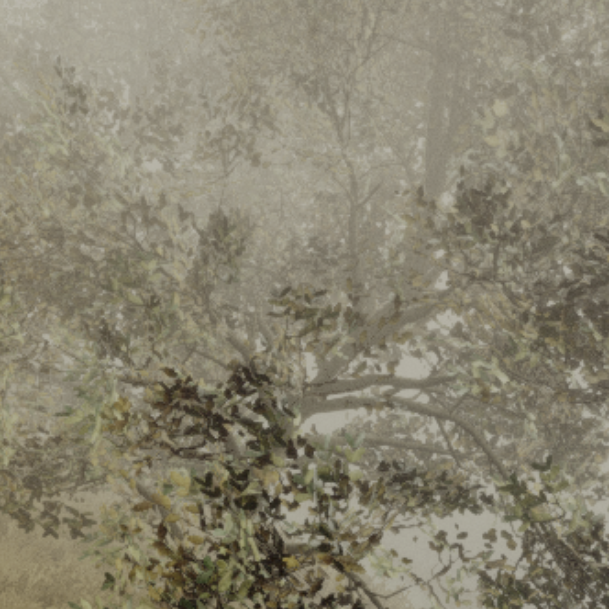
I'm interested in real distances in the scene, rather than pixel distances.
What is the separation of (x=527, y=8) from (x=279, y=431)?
5209 mm

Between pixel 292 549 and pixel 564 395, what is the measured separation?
387 cm

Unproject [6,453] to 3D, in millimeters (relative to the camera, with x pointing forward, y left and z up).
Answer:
(5856, 2987, -1548)

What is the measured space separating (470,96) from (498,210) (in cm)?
371

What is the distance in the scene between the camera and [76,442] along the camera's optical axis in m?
6.66

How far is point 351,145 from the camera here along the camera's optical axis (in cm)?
1105

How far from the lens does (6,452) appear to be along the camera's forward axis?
588 cm

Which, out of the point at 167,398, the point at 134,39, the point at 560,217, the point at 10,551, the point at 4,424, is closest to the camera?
the point at 167,398

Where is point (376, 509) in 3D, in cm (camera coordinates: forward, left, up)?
(529, -69, -196)

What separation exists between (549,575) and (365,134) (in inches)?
256

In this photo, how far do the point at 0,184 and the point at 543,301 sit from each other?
8.00 metres

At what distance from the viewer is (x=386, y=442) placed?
327 inches

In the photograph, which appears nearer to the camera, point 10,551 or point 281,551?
point 281,551

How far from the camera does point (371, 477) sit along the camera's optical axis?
33.6 ft

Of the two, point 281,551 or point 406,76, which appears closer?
point 281,551

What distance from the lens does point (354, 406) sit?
752 cm

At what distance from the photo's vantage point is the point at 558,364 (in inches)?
188

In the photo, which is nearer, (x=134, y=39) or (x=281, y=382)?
(x=281, y=382)

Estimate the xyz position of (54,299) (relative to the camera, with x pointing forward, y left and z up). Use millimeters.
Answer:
(7632, 3132, -24)

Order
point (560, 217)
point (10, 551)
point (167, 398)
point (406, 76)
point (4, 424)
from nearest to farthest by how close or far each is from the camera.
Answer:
1. point (167, 398)
2. point (560, 217)
3. point (4, 424)
4. point (10, 551)
5. point (406, 76)

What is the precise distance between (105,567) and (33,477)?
4434 mm

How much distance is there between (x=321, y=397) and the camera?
5.41 meters

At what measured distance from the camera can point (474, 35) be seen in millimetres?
7361
